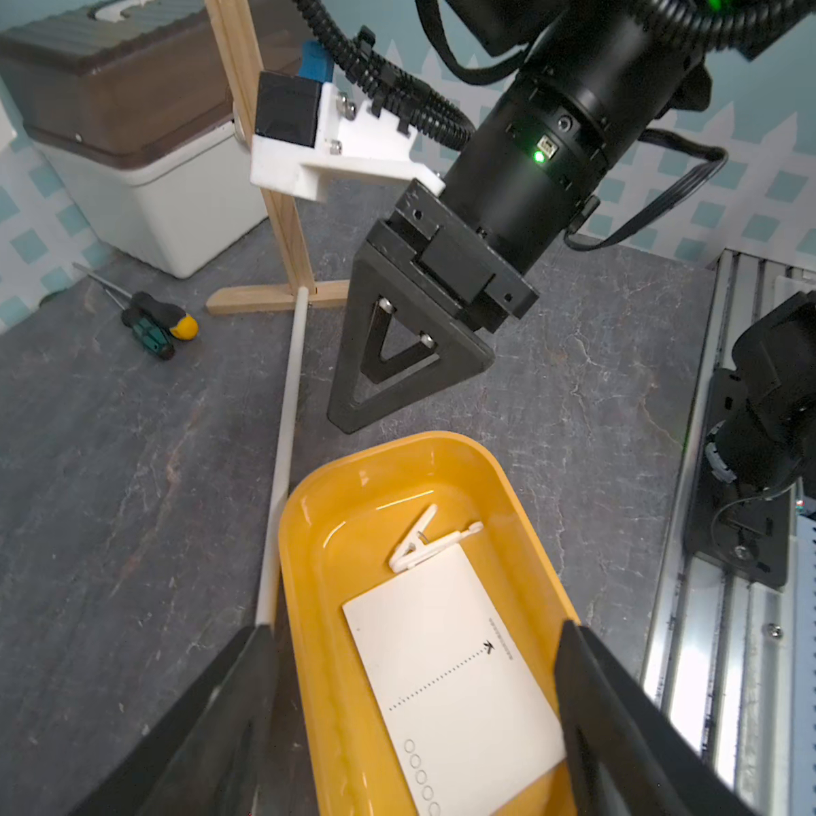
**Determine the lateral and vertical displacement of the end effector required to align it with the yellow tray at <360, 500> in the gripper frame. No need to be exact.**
The gripper should go 4 centimetres left and 15 centimetres down.

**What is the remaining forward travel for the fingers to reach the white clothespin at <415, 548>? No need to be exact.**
Around 21 centimetres to go.

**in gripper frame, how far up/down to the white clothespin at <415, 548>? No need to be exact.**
It's 17 centimetres down in the gripper's frame.

